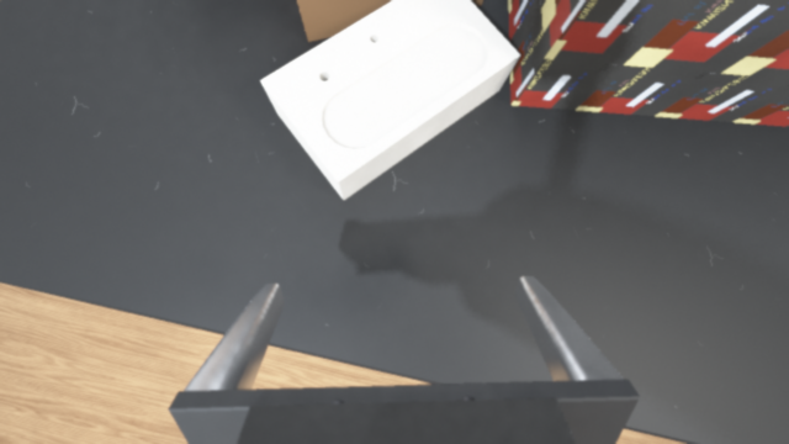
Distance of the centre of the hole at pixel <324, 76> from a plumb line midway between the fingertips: 11.8 cm
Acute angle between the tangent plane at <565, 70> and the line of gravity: 0°
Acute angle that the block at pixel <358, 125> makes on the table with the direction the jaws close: 36°
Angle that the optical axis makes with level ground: 77°
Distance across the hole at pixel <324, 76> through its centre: 0.6 cm
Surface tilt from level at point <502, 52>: 0°
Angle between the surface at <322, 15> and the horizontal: 90°
